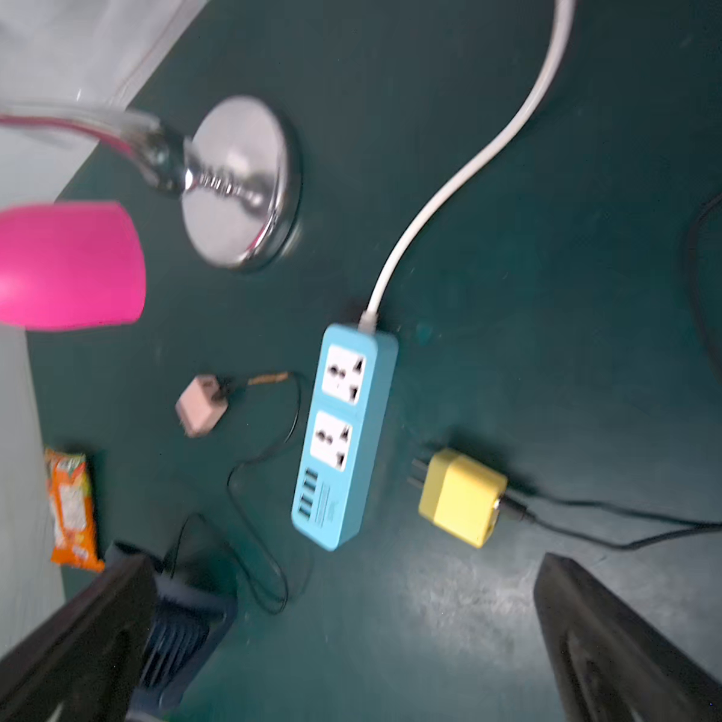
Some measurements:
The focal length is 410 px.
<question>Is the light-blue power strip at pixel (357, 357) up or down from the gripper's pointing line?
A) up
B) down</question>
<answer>B</answer>
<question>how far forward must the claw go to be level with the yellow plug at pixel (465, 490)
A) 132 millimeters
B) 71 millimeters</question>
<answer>A</answer>
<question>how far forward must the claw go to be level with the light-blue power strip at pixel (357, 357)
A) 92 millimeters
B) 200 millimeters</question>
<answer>B</answer>
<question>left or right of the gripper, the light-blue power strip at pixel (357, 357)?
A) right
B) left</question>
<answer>A</answer>
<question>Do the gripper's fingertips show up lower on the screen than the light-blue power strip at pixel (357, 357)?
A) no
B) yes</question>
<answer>B</answer>
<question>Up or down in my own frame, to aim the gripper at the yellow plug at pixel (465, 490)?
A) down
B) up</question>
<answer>A</answer>
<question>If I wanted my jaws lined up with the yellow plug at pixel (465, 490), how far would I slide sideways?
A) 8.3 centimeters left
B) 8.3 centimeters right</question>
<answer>B</answer>
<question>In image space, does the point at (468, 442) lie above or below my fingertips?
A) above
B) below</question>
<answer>A</answer>
